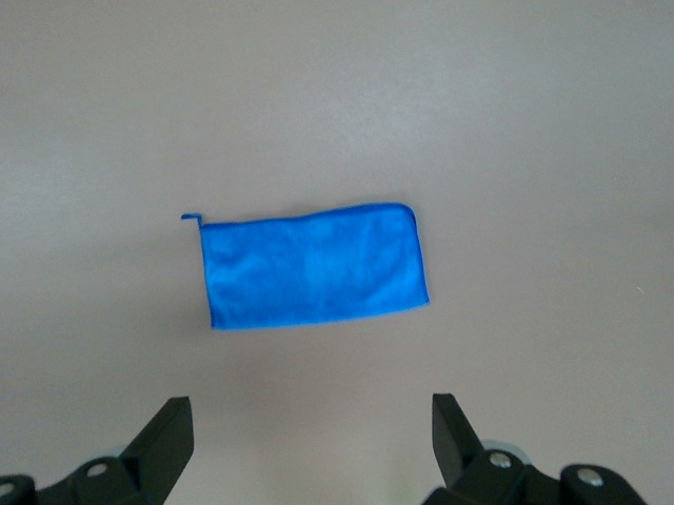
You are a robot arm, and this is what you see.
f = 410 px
Which one is closer up, pixel (165, 471) or pixel (360, 140)? -> pixel (165, 471)
What is the distance between the camera and pixel (48, 289) in cm? -> 54.3
Pixel (404, 25) or pixel (458, 362): which one is nearer the camera? -> pixel (404, 25)
What's the distance from my viewpoint to pixel (181, 416) in cm? -> 14.0
Judging from the image, how far is pixel (230, 301) from pixel (165, 471) in cm? -> 43.6
depth of pixel (230, 301)
(Unit: cm) -> 55.4
Roughly how far is pixel (458, 362) from pixel (404, 25) in the actual scene in cm? -> 44.5
